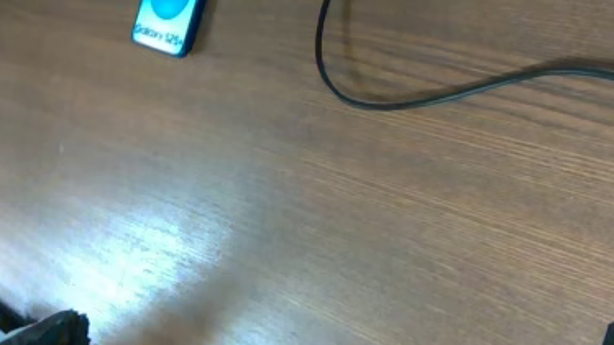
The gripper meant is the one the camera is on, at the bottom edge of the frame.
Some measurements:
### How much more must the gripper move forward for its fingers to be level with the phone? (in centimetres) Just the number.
40.5

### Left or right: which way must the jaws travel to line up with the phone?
left

